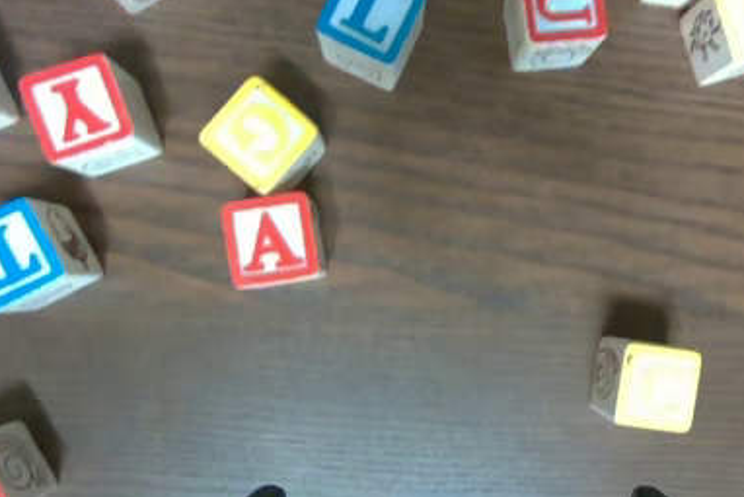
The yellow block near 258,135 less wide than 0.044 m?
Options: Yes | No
Yes
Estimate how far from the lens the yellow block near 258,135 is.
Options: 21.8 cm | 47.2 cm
21.8 cm
